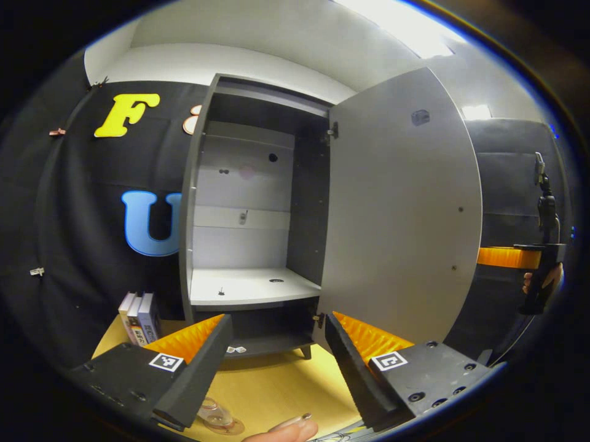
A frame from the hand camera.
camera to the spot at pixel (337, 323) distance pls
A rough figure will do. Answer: 12 cm
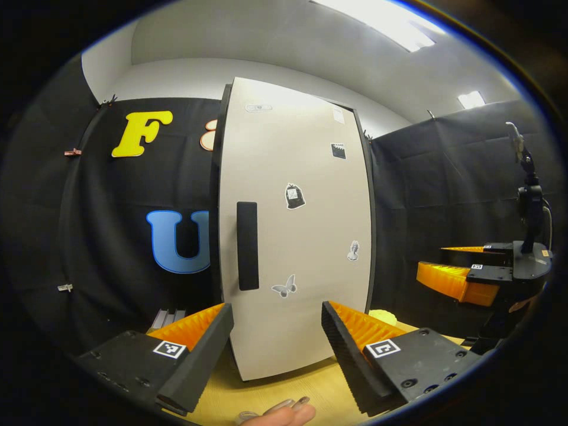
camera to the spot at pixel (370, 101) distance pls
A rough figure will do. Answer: 147 cm
